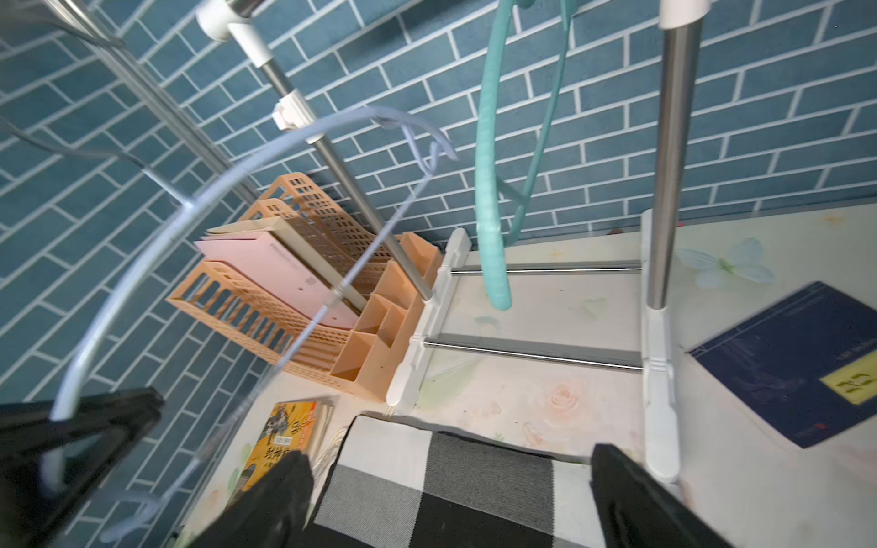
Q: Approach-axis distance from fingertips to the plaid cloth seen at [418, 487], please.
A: 20.5 centimeters.
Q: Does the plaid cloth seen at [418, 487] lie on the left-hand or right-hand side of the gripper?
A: Left.
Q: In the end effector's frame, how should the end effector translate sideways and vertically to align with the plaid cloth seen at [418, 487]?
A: Left by 3.7 centimeters / down by 34.4 centimeters.
